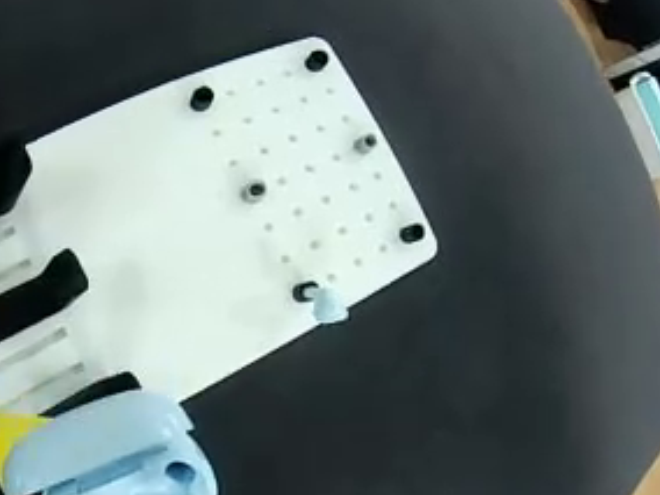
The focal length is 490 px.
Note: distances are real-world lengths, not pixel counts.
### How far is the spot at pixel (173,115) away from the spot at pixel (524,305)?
roughly 0.271 metres

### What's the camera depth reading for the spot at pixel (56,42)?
roughly 0.240 metres

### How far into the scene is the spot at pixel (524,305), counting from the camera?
roughly 0.348 metres

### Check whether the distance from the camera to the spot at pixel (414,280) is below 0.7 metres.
yes

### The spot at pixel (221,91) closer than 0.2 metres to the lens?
no

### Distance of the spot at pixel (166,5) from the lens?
roughly 0.271 metres

